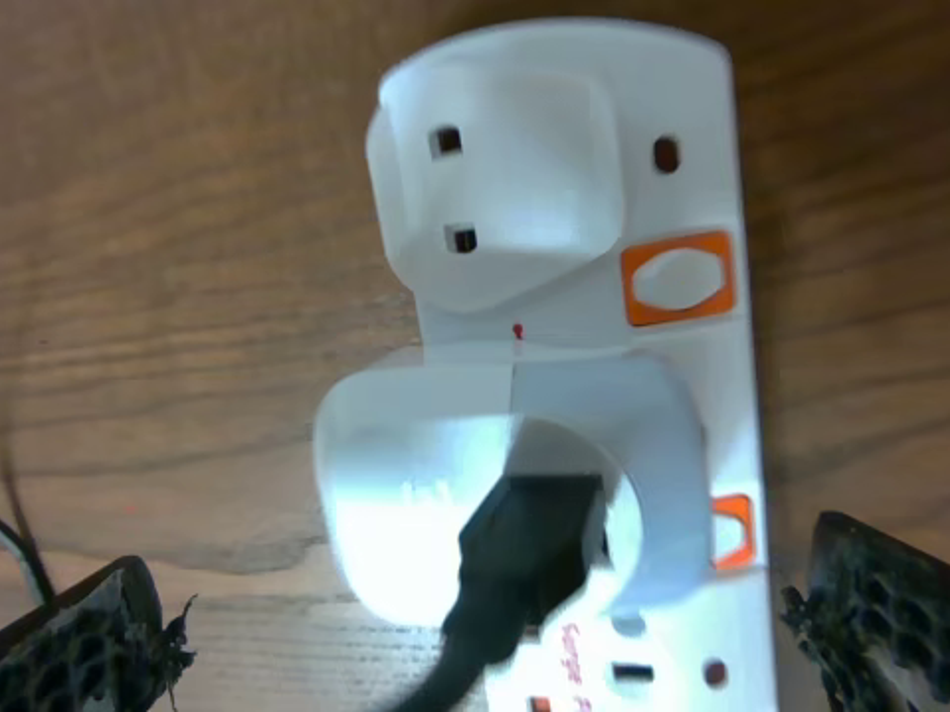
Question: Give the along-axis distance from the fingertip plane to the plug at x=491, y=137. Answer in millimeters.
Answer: 57

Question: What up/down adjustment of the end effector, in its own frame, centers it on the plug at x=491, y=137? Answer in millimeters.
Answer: up 58

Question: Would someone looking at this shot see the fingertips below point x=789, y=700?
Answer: no

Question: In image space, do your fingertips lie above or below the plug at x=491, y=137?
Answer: below

